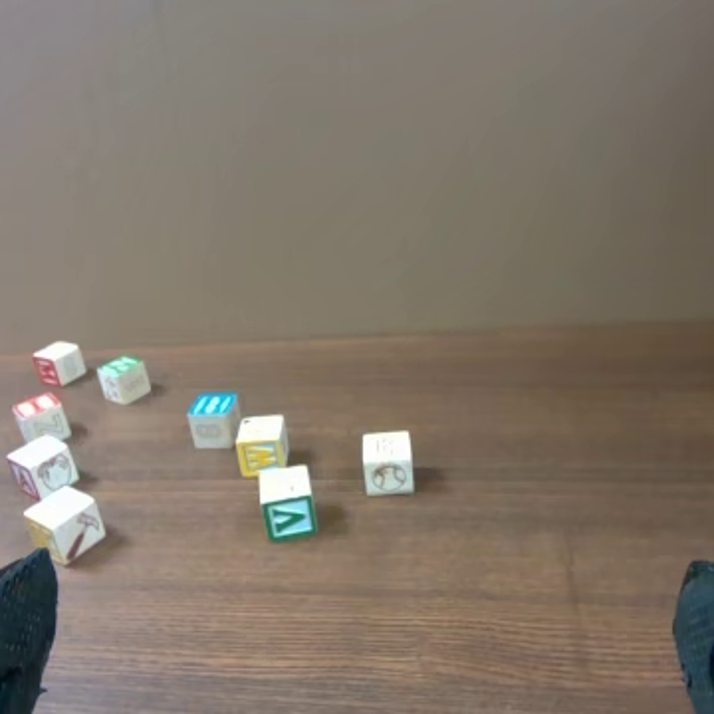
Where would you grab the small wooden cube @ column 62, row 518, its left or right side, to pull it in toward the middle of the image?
right
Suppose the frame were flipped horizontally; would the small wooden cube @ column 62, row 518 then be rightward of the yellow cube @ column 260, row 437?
yes
